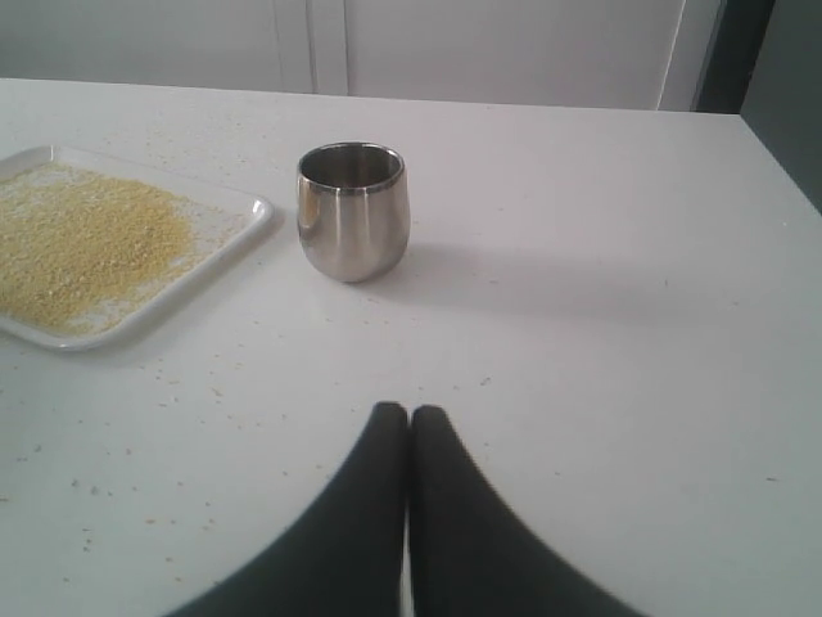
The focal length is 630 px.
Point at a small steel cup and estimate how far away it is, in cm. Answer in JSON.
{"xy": [341, 212], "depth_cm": 41.8}
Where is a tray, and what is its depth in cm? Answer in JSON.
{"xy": [233, 217], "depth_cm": 53.1}
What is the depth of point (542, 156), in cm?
64.5
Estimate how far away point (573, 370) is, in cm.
38.6
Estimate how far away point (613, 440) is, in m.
0.34
